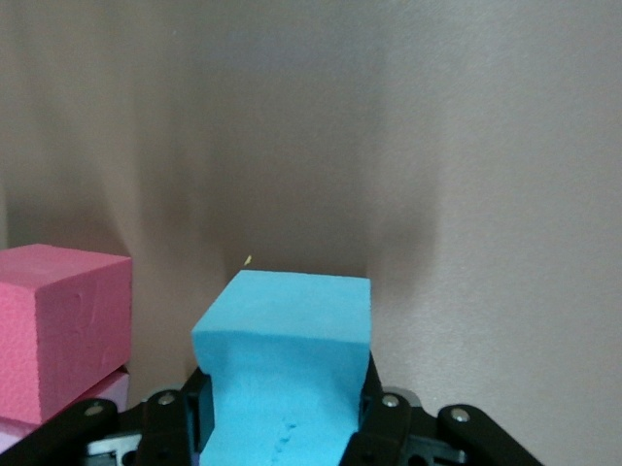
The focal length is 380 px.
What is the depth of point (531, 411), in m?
0.179
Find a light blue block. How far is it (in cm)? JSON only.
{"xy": [282, 340], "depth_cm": 12.4}
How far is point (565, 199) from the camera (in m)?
0.163
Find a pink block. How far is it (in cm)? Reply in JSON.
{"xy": [65, 298], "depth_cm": 15.9}
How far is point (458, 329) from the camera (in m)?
0.179
